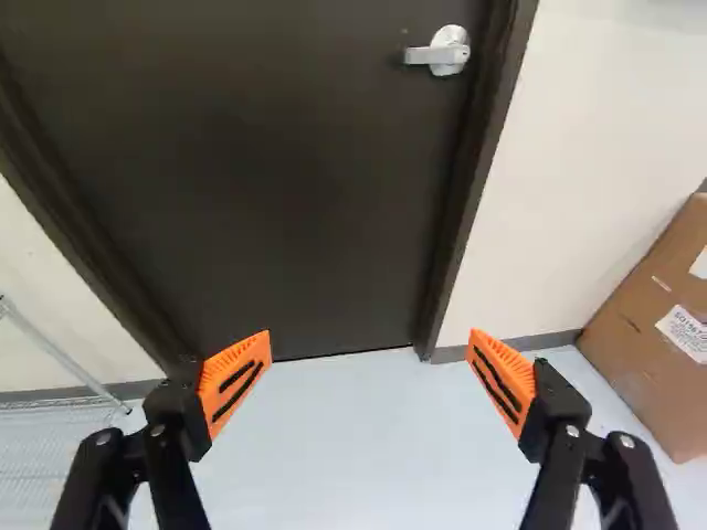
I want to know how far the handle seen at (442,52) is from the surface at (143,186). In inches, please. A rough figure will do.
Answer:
Close to 27 inches.
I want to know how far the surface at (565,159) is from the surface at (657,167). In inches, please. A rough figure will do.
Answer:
Close to 13 inches.
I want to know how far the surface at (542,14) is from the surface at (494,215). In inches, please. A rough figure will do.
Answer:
Close to 17 inches.
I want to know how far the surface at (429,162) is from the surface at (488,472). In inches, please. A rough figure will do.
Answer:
Close to 36 inches.
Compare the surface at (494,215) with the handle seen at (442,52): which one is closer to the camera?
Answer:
The handle seen at (442,52) is nearer the lens.
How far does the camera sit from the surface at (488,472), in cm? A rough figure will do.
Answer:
79 centimeters, roughly.
